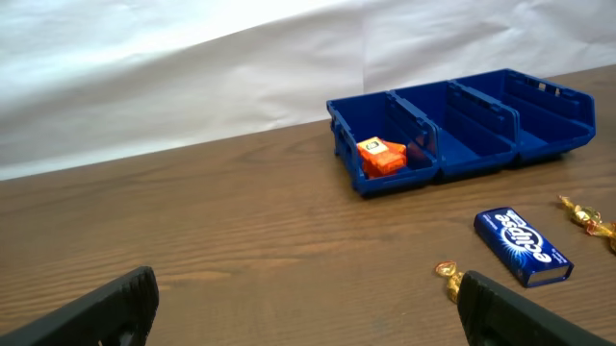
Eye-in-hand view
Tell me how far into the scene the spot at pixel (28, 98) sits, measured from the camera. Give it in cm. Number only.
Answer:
54.0
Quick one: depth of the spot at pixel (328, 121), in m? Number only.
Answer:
0.623
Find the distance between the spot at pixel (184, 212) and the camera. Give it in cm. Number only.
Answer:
42.8
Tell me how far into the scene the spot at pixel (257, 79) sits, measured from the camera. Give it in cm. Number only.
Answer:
57.3
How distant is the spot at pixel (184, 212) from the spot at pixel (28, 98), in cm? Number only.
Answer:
38.3
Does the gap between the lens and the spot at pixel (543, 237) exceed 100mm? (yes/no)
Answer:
yes
